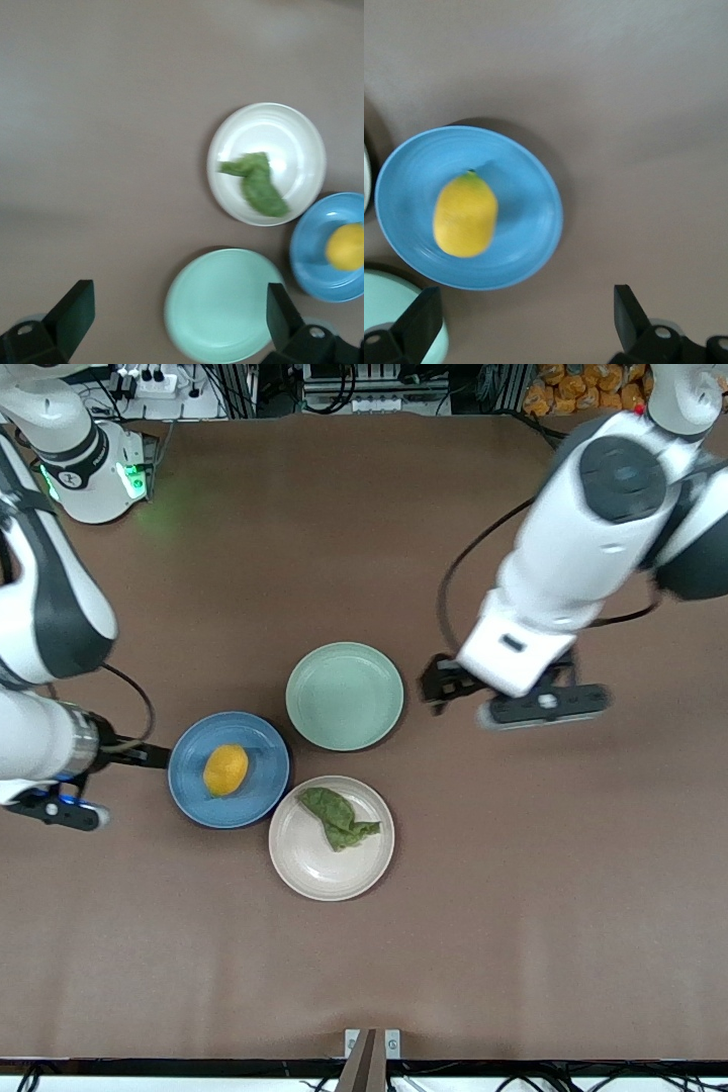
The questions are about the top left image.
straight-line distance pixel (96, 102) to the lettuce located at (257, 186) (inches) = 11
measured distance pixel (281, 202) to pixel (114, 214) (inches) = 10
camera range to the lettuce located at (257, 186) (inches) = 18
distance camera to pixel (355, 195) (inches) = 19
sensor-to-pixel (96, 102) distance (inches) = 17
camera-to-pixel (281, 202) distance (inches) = 19
